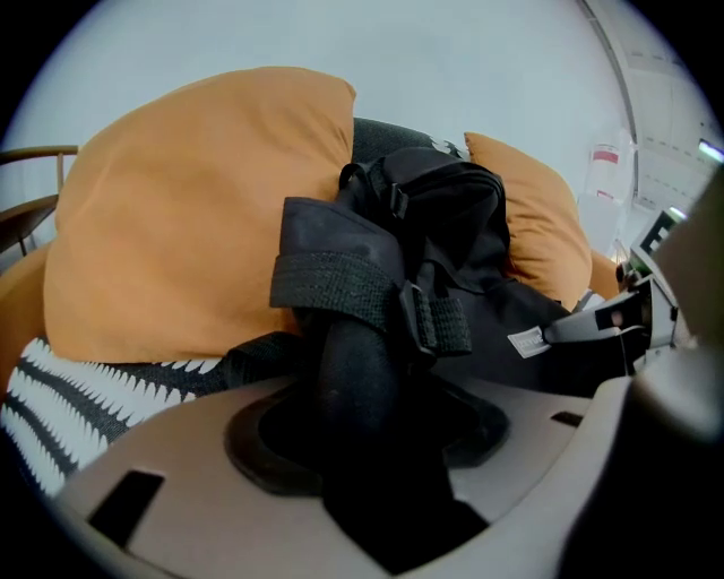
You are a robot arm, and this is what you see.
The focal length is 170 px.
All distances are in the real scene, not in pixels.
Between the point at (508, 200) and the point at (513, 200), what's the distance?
That's roughly 8 mm.

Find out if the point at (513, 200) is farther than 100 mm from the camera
Yes.

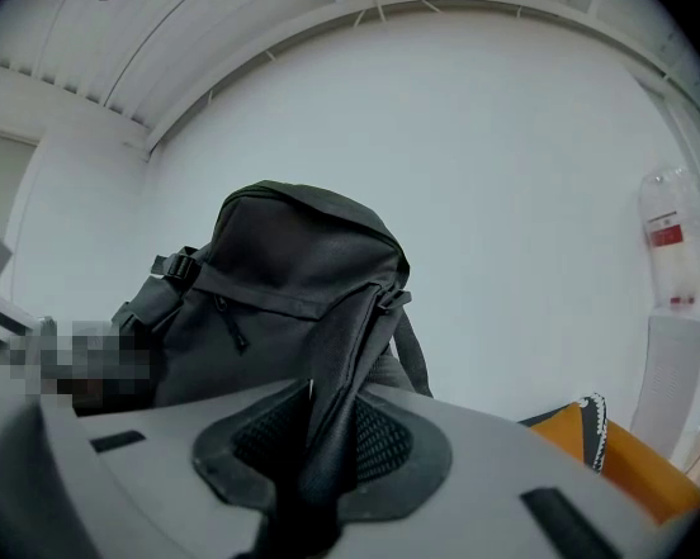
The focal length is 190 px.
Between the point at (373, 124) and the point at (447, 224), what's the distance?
That's roughly 448 mm.

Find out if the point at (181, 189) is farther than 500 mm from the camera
Yes.

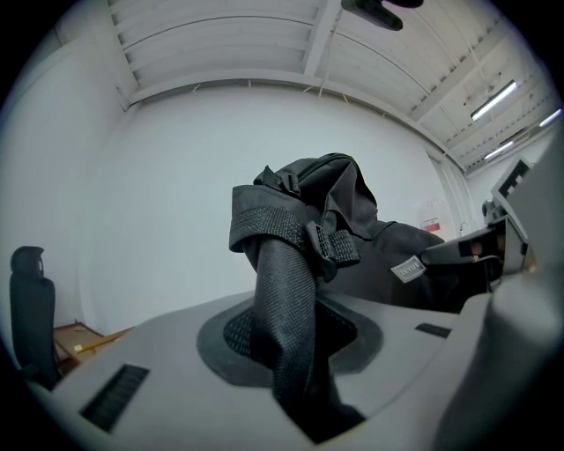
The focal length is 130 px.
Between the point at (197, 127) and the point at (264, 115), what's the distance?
That's roughly 506 mm.

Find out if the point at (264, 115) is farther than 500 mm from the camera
Yes.

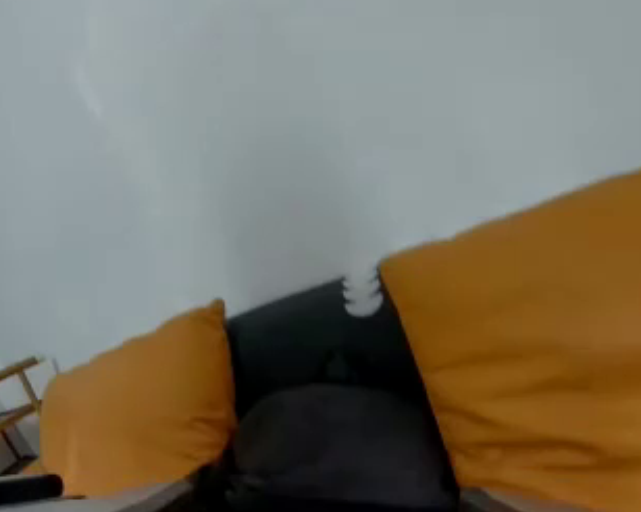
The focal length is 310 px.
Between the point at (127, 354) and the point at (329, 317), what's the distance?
That's roughly 276 mm.

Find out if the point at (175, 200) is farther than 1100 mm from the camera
No.

